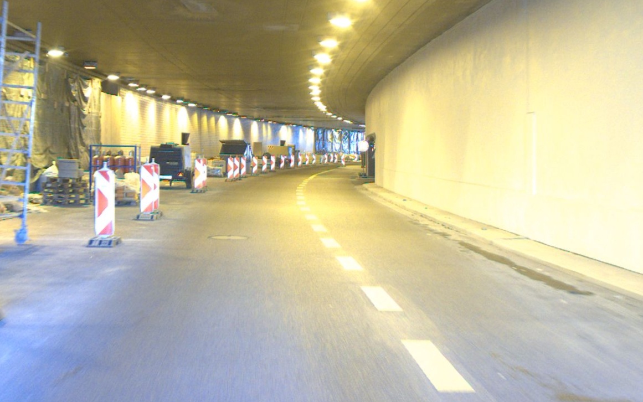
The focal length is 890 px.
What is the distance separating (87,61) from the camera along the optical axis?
3100 cm

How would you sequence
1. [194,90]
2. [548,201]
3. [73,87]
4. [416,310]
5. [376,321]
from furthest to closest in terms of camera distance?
[194,90] > [73,87] > [548,201] > [416,310] > [376,321]

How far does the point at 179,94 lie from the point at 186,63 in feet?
60.4

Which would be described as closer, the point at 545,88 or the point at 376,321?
the point at 376,321

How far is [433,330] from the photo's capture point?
8.03m

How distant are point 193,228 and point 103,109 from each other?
68.0 feet

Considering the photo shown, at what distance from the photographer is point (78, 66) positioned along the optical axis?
32.2m

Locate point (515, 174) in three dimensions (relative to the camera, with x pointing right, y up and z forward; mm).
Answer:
(3548, 482, 16768)

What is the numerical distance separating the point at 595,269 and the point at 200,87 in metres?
33.9

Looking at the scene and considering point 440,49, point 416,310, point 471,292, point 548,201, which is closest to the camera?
point 416,310

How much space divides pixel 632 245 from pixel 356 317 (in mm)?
4848

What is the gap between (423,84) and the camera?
86.1 ft

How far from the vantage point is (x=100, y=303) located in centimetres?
891

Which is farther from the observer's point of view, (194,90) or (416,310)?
(194,90)

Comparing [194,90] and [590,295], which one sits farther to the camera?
[194,90]

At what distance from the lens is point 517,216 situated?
16632 millimetres

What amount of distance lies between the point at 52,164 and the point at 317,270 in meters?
19.1

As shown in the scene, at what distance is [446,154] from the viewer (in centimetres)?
2289

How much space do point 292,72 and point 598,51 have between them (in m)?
22.9

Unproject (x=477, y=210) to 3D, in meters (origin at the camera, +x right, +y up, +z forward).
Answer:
(3.33, -0.19, 19.54)

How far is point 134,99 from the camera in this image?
43.2m

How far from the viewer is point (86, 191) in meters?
25.1

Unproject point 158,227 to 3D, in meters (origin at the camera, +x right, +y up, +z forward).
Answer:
(-3.25, -0.50, 17.74)
